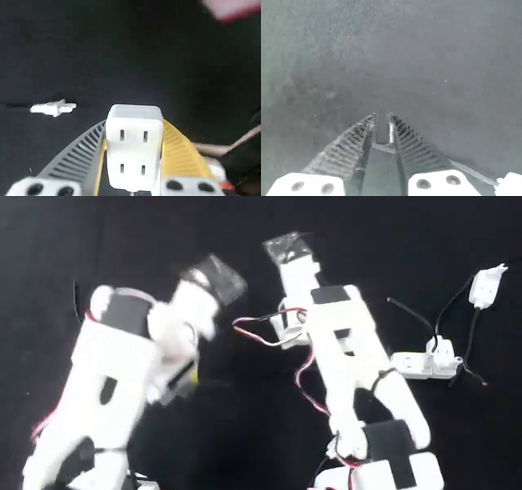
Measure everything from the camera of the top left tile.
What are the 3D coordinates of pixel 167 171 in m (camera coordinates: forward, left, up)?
(0.086, -0.018, -0.035)

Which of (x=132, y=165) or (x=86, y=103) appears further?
(x=86, y=103)

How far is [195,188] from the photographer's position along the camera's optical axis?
74mm

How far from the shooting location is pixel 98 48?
227 millimetres

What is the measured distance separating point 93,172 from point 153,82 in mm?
161

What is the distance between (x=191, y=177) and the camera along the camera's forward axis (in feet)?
0.259

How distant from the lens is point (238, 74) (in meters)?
0.223

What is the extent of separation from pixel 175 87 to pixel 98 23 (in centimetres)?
12.2

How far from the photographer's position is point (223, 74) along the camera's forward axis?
22.5 centimetres

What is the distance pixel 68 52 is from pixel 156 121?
0.557 feet

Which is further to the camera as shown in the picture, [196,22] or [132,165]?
[196,22]

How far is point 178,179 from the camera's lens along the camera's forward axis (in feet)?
0.256

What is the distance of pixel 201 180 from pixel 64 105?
205 mm

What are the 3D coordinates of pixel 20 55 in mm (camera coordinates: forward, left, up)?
(235, 139, 54)

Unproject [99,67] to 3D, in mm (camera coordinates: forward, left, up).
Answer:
(233, 39, 38)

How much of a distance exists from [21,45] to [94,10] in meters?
0.103

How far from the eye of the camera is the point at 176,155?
97mm

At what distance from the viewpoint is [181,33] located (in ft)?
0.708

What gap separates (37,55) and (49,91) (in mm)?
48

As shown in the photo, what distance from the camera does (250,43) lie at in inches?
8.35

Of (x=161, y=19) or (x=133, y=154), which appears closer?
(x=133, y=154)
